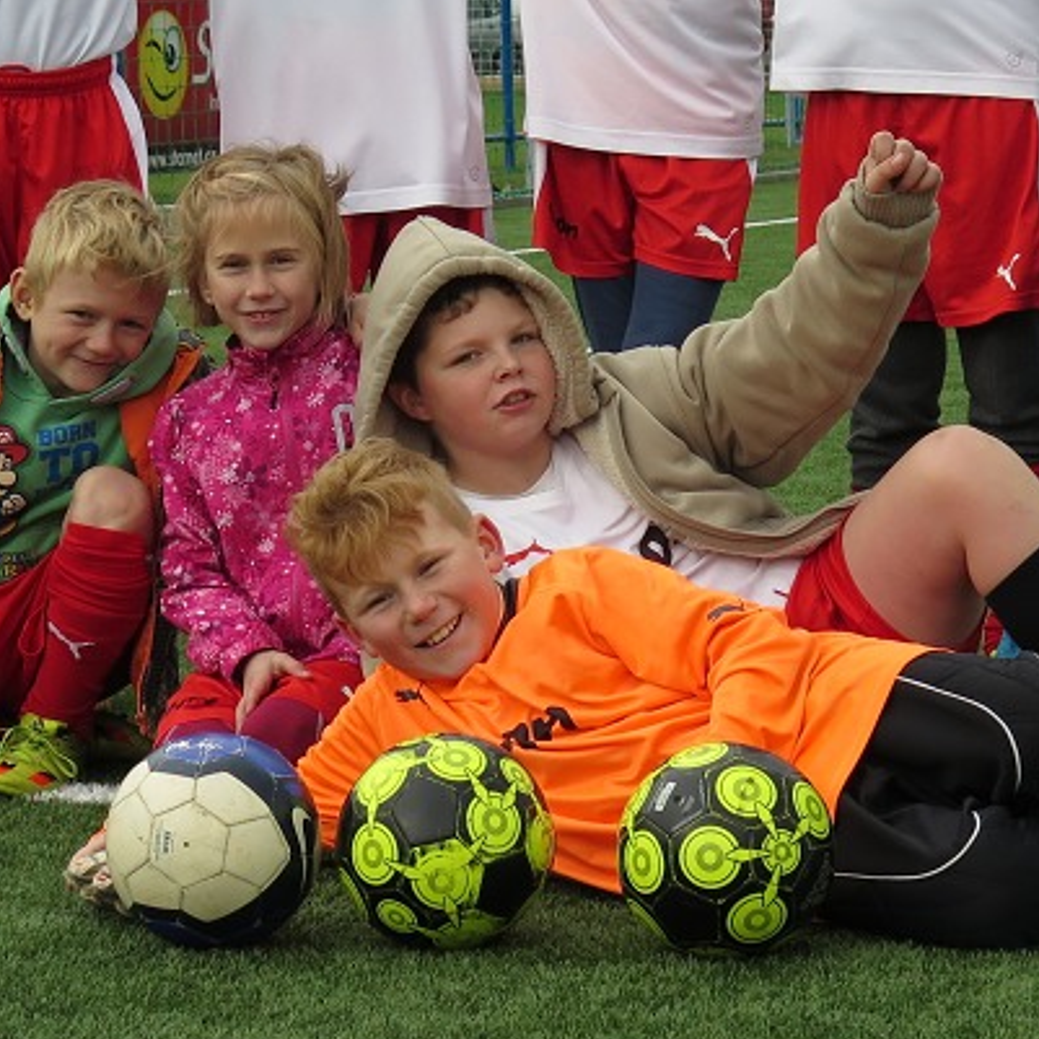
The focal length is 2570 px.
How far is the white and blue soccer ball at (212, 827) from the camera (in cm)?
293.9
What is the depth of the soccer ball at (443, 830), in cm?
288.3
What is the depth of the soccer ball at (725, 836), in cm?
279.5
